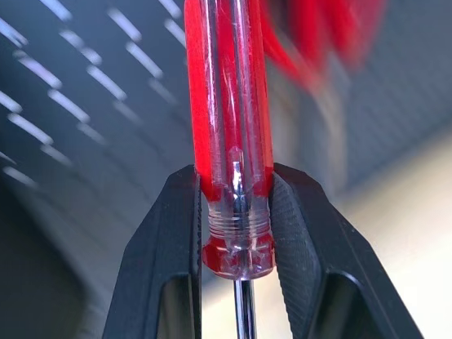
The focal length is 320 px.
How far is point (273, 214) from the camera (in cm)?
9.1
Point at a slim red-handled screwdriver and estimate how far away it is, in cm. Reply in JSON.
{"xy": [227, 73], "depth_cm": 9.1}
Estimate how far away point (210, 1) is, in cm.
9.2
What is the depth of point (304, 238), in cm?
6.5
